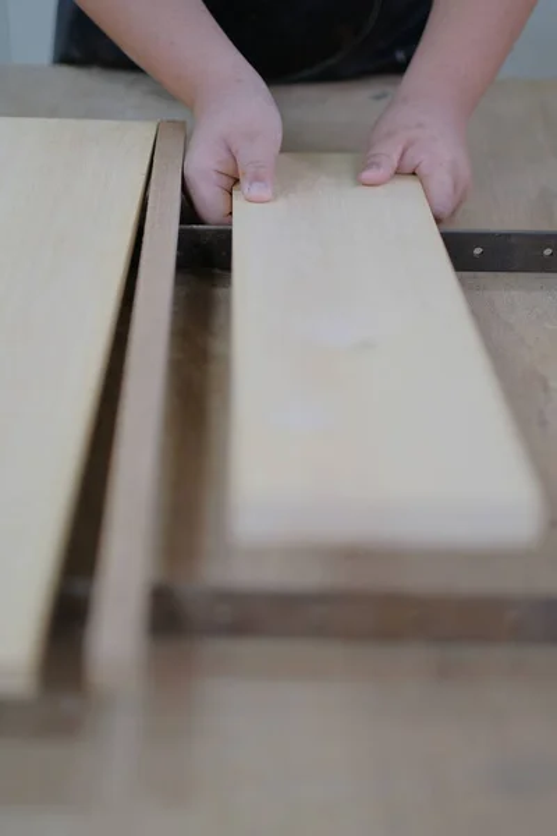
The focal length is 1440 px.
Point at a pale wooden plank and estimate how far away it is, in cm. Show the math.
Pixel: (137, 436)
Edge pixels: (112, 683), (174, 123)
Span in pixels = √((174 - 112)² + (683 - 123)²) = 563 px
True span ≈ 42.0 cm
Depth = focal length × true span / span in pixels = 1440 × 42.0 / 563 = 107.4 cm
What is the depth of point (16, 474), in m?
1.091
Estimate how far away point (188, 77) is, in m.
1.599
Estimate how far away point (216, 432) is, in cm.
122.6
